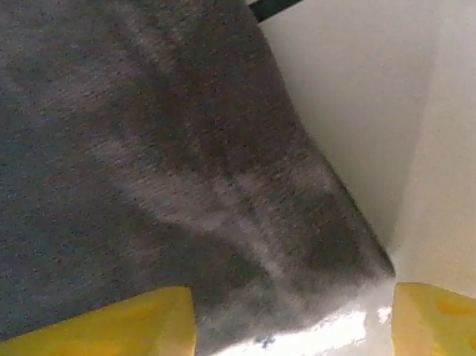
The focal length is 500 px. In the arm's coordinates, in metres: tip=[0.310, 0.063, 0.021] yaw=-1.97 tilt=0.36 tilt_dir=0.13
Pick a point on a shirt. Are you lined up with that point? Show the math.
Shirt: pixel (306, 236)
Spot straight below the gripper: (302, 283)
Offset right in the image ≈ 0.001 m
Offset up in the image ≈ 0.011 m
Image right, in the arm's axes = (cos(yaw), sin(yaw)) = (cos(-1.97), sin(-1.97)) = (-0.389, -0.921)
Image up, in the arm's axes = (-sin(yaw), cos(yaw)) = (0.921, -0.389)
Move = offset right × image right + offset up × image up = 0.001 × (-0.389, -0.921) + 0.011 × (0.921, -0.389) = (0.010, -0.005) m
New position = tip + move = (0.310, 0.063) + (0.010, -0.005) = (0.320, 0.058) m
Length of the move = √(0.010² + (-0.005)²) = 0.011 m
Lined up (within 0.02 m)? 0.011 < 0.02, so yes
